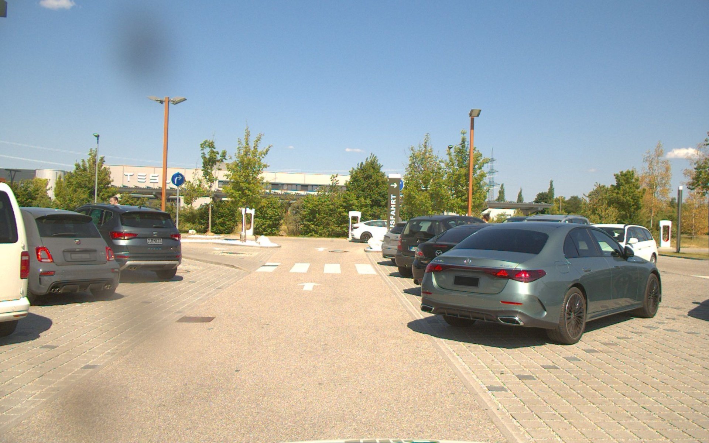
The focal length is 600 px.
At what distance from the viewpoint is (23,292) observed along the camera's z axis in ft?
22.4

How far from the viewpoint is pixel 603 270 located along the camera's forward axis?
806cm

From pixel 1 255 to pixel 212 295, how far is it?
5.38 meters

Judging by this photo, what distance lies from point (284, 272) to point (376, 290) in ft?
15.8

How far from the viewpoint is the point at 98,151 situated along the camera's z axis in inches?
1799

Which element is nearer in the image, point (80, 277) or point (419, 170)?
point (80, 277)

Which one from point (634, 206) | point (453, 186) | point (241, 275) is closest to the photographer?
point (241, 275)

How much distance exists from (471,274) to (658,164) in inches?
2324

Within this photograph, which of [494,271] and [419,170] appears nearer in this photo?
[494,271]

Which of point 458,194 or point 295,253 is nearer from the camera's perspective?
point 295,253

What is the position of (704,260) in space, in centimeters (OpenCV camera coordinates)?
(1384, 161, 2399)

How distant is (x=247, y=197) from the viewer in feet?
89.5

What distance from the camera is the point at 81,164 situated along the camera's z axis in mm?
44360

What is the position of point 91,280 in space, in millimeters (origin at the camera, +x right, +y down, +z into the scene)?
(-4362, 964, 9676)

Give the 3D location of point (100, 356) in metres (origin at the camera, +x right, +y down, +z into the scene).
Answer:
(-2.89, 1.47, 6.65)

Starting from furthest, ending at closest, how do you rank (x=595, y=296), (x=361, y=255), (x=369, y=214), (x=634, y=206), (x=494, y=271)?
(x=634, y=206)
(x=369, y=214)
(x=361, y=255)
(x=595, y=296)
(x=494, y=271)

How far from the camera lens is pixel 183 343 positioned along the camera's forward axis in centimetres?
720

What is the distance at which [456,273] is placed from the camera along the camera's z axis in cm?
759

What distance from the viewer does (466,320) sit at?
8.56 m

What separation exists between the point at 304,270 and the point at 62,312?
851 centimetres

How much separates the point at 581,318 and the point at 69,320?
704 centimetres

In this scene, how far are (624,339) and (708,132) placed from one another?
26.1 meters

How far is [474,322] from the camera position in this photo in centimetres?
865
